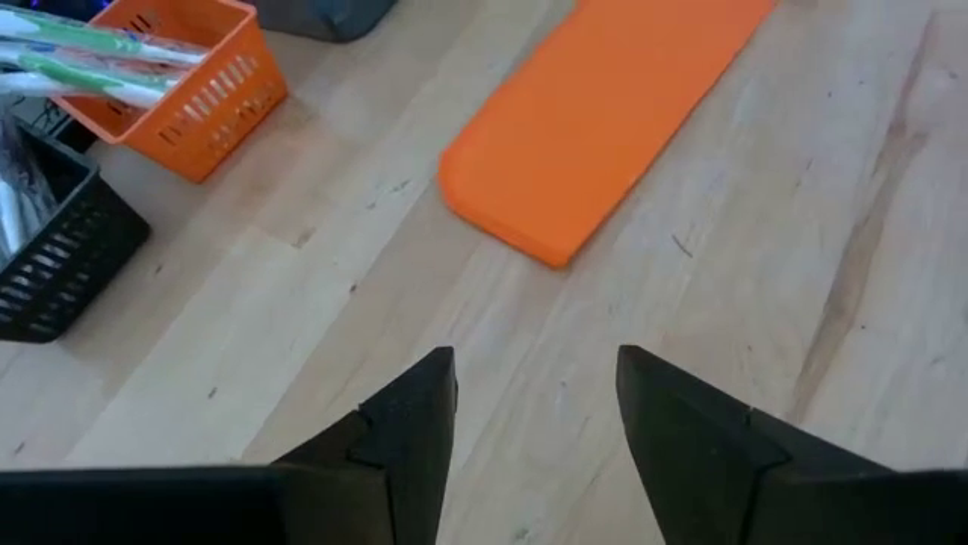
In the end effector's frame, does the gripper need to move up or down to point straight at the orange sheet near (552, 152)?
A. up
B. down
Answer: A
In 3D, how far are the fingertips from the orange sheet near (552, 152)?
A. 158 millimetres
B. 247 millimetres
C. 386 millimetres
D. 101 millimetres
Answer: A
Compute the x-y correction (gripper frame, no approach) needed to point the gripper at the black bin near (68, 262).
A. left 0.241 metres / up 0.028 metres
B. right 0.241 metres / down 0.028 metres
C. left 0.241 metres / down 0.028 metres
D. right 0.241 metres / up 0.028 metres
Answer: C
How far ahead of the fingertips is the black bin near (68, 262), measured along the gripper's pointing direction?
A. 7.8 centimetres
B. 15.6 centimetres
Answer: B
